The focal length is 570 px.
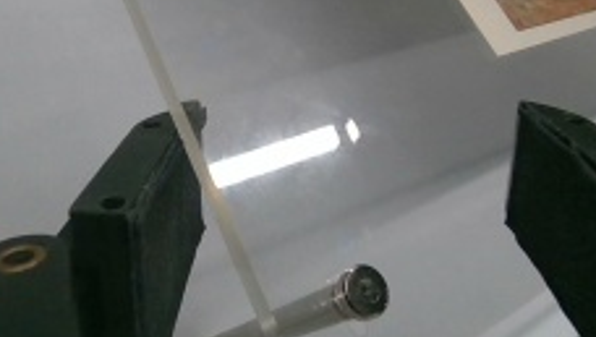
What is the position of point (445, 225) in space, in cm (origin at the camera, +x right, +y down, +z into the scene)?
(4.8, 1.8, 18.7)

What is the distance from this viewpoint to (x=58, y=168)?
0.490 feet

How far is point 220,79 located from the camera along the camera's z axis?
0.174 m

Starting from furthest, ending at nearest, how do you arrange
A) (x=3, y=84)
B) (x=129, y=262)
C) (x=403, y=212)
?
(x=403, y=212) > (x=3, y=84) > (x=129, y=262)

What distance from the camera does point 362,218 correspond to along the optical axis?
0.176 metres

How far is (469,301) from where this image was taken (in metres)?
0.177

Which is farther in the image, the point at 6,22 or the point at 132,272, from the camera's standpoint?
the point at 6,22

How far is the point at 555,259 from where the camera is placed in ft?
0.290

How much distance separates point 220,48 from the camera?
17.8 centimetres

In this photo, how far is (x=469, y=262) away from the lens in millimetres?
184

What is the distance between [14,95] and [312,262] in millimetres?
95

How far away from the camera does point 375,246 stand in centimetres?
17.3

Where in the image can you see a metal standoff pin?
[304, 314]

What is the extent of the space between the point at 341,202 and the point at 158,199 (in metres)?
0.104

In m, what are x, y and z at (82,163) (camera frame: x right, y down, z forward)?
(-0.058, -0.002, 0.152)

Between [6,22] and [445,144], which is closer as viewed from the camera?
[6,22]

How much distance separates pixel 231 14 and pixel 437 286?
0.108 m

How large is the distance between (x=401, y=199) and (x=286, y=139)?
4.2cm
